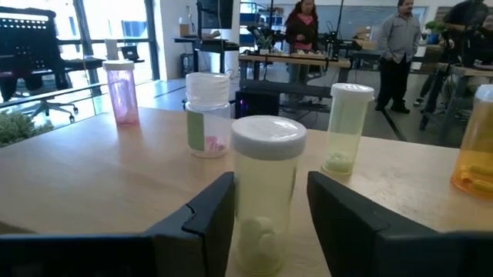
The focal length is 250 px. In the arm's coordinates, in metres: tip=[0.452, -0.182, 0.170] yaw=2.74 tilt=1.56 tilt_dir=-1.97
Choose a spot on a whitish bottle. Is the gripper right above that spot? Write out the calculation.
Whitish bottle: at (208, 115)
Where the gripper would land: (273, 239)
Offset right in the picture ~ -0.043 m
Offset up in the picture ~ 0.082 m
Picture right, in the arm's axes = (cos(yaw), sin(yaw)) = (cos(2.74), sin(2.74)) = (-0.920, 0.391)
Picture up, in the arm's axes = (-sin(yaw), cos(yaw)) = (-0.391, -0.920)
Move = offset right * picture right + offset up * picture up = -0.043 * (-0.920, 0.391) + 0.082 * (-0.391, -0.920) = (0.007, -0.092) m
New position = tip + move = (0.452, -0.182) + (0.007, -0.092) = (0.459, -0.274) m
Length of the move = sqrt(0.007**2 + (-0.092)**2) = 0.092 m
Lined up (within 0.02 m)? 0.092 >= 0.02, so no
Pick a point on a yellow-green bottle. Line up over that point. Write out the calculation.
Yellow-green bottle: at (268, 138)
Where the gripper would land: (273, 239)
Offset right in the picture ~ -0.005 m
Offset up in the picture ~ -0.021 m, ignoring height (the point only appears above the landing spot because of the viewpoint)
Picture right, in the arm's axes = (cos(yaw), sin(yaw)) = (cos(2.74), sin(2.74)) = (-0.920, 0.391)
Picture up, in the arm's axes = (-sin(yaw), cos(yaw)) = (-0.391, -0.920)
Move = offset right * picture right + offset up * picture up = -0.005 * (-0.920, 0.391) + (-0.021) * (-0.391, -0.920) = (0.013, 0.017) m
New position = tip + move = (0.452, -0.182) + (0.013, 0.017) = (0.465, -0.165) m
Length of the move = sqrt(0.013**2 + 0.017**2) = 0.021 m
Lined up before the move (within 0.02 m)? 0.021 >= 0.02, so no
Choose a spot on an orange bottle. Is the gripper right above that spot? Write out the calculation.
Orange bottle: at (474, 154)
Where the gripper would land: (273, 239)
Offset right in the picture ~ 0.134 m
Offset up in the picture ~ 0.053 m
Picture right, in the arm's axes = (cos(yaw), sin(yaw)) = (cos(2.74), sin(2.74)) = (-0.920, 0.391)
Picture up, in the arm's axes = (-sin(yaw), cos(yaw)) = (-0.391, -0.920)
Move = offset right * picture right + offset up * picture up = 0.134 * (-0.920, 0.391) + 0.053 * (-0.391, -0.920) = (-0.144, 0.004) m
New position = tip + move = (0.452, -0.182) + (-0.144, 0.004) = (0.308, -0.178) m
Length of the move = sqrt((-0.144)**2 + 0.004**2) = 0.144 m
Lined up (within 0.02 m)? 0.144 >= 0.02, so no
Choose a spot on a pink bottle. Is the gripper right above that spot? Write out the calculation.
Pink bottle: at (123, 92)
Where the gripper would land: (273, 239)
Offset right in the picture ~ -0.137 m
Offset up in the picture ~ 0.149 m
Picture right, in the arm's axes = (cos(yaw), sin(yaw)) = (cos(2.74), sin(2.74)) = (-0.920, 0.391)
Picture up, in the arm's axes = (-sin(yaw), cos(yaw)) = (-0.391, -0.920)
Move = offset right * picture right + offset up * picture up = -0.137 * (-0.920, 0.391) + 0.149 * (-0.391, -0.920) = (0.068, -0.191) m
New position = tip + move = (0.452, -0.182) + (0.068, -0.191) = (0.520, -0.373) m
Length of the move = sqrt(0.068**2 + (-0.191)**2) = 0.203 m
Lined up (within 0.02 m)? 0.203 >= 0.02, so no
